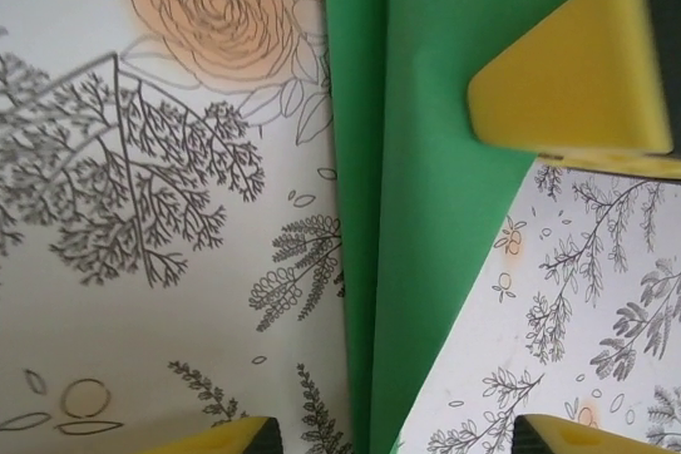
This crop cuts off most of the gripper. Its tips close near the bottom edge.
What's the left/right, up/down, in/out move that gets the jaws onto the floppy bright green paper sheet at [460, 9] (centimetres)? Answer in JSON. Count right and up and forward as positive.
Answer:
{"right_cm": 1.4, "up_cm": 7.4, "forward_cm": 5.3}
